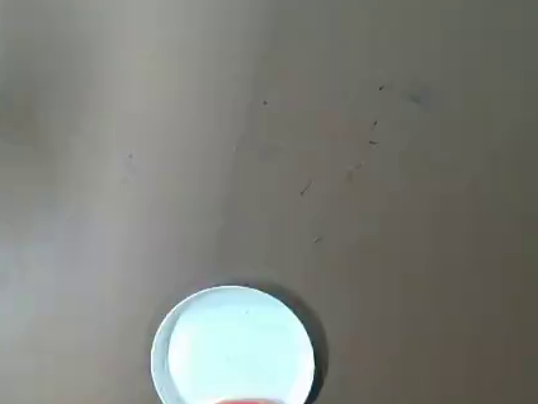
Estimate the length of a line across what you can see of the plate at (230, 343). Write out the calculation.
Real size ≈ 18.2 cm
Edges: (151, 364), (312, 348)
Size in the image = √((312 − 151)² + (364 − 348)²) = 162 px
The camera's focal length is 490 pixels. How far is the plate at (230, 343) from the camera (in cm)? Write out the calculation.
Depth = focal length × real size / size in the image = 490 × 18.2 / 162 = 55.0 cm
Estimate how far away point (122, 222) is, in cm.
54.7
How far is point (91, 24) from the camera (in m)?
0.512
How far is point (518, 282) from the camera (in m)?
0.536
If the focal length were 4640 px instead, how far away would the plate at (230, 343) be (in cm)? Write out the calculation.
Depth = focal length × real size / size in the image = 4640 × 18.2 / 162 = 521.3 cm
